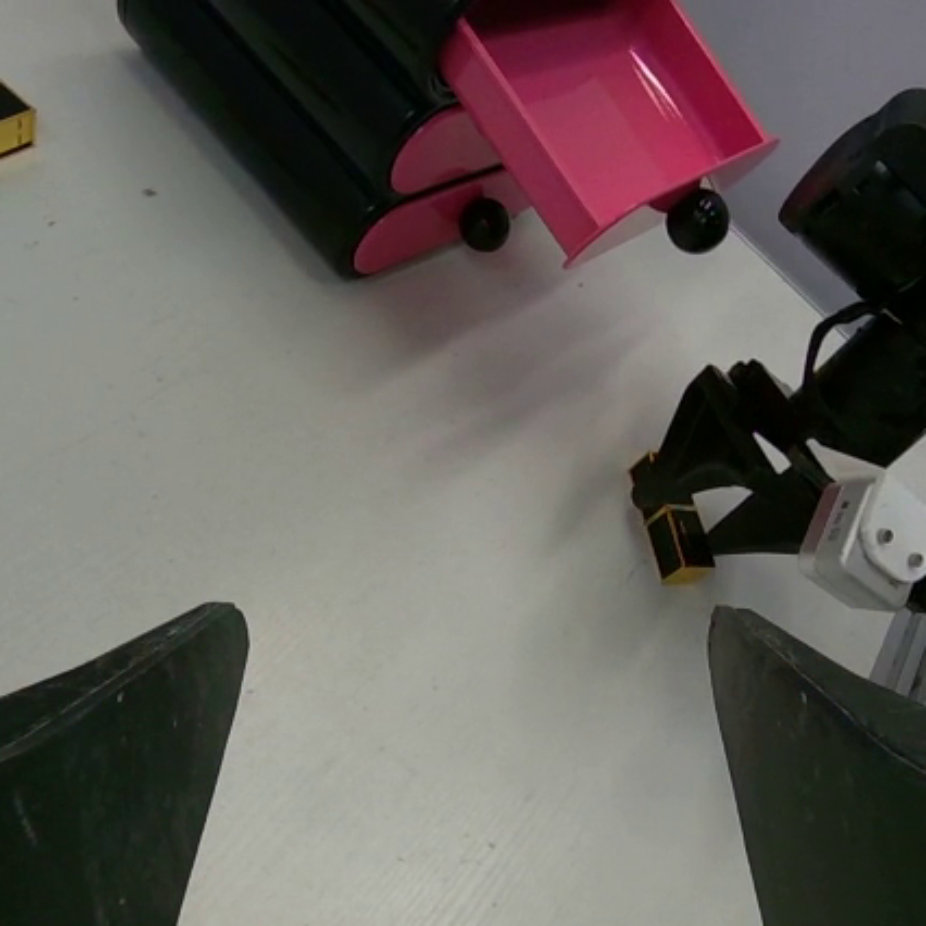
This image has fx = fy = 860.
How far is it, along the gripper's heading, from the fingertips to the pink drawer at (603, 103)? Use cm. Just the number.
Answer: 36.8
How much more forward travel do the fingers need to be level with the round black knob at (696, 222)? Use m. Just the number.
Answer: 0.306
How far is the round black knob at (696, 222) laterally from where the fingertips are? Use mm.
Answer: 99 to the right
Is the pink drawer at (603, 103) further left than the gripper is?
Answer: Nope
